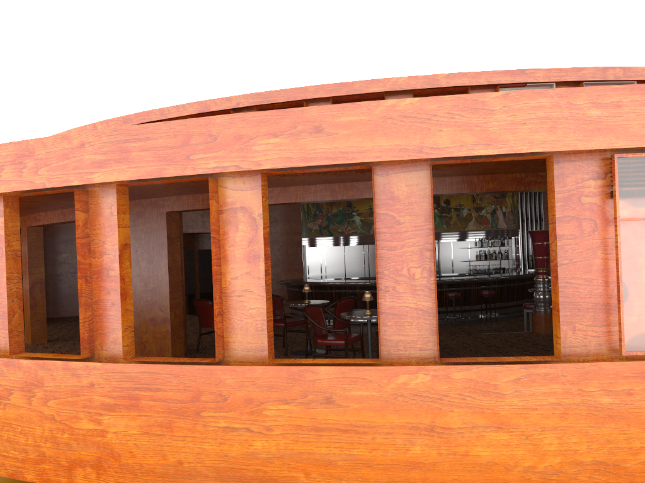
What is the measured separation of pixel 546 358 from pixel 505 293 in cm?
1010

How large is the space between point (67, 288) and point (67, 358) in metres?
10.5

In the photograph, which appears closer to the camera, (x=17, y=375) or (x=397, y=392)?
(x=397, y=392)

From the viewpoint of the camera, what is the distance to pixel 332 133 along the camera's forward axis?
4042 mm

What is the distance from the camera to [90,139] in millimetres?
4557

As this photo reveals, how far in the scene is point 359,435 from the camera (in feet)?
13.2

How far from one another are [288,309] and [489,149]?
12411 millimetres

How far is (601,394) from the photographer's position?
3832mm

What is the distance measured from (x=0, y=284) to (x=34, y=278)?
16.2 ft

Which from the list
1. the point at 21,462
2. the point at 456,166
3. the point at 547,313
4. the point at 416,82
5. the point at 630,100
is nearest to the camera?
the point at 630,100

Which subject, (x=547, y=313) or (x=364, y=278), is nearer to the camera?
(x=547, y=313)

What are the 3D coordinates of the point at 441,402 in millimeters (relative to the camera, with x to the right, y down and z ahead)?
(841, 1079, 3933)

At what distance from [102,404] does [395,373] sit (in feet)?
7.93

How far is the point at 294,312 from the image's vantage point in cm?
1554

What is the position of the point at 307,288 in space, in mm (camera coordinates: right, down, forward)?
(-208, 558, 7832)

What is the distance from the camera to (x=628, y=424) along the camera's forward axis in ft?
12.5

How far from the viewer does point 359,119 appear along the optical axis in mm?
4001

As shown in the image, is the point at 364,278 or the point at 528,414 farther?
the point at 364,278

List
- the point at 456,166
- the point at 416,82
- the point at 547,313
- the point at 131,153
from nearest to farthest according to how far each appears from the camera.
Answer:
the point at 131,153
the point at 456,166
the point at 416,82
the point at 547,313

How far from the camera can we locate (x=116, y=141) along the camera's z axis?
4.47 m

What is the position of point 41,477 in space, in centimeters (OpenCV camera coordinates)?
(-241, 196, 479)

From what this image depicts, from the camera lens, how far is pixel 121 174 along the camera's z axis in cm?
446

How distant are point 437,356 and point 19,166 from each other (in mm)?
3853
